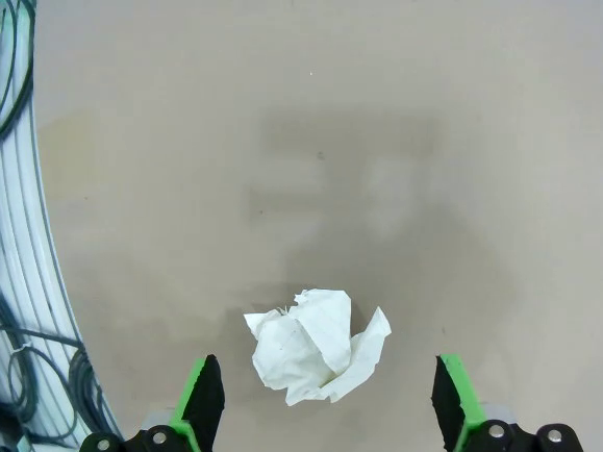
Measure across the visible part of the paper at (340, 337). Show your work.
Actual size ~ 6.1 cm
Opposite edges: (257, 371), (386, 319)
Size in pixels = sqrt((386 - 257)**2 + (371 - 319)**2) = 139 px
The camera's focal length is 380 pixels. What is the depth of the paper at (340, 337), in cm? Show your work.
Depth = focal length * actual size / size in pixels = 380 * 6.1 / 139 = 16.7 cm
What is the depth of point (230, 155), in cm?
16.3
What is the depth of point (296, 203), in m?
0.167
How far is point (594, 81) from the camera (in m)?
0.150
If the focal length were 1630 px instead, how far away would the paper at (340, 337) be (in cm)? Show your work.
Depth = focal length * actual size / size in pixels = 1630 * 6.1 / 139 = 71.5 cm
